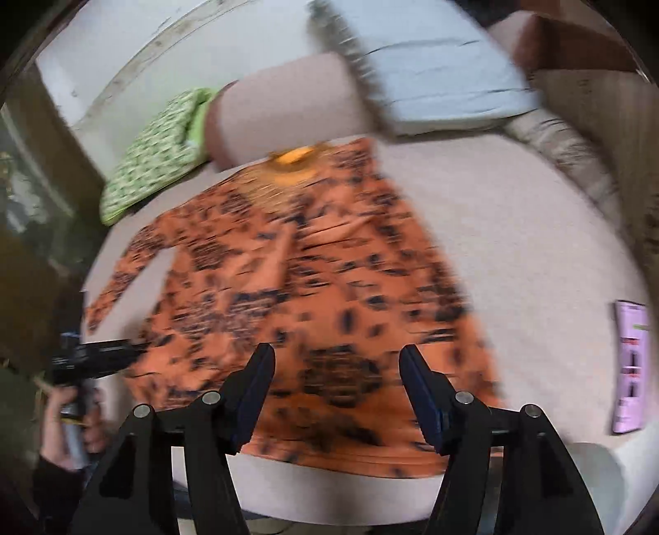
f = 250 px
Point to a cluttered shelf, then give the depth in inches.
No cluttered shelf in this image
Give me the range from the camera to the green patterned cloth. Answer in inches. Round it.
21
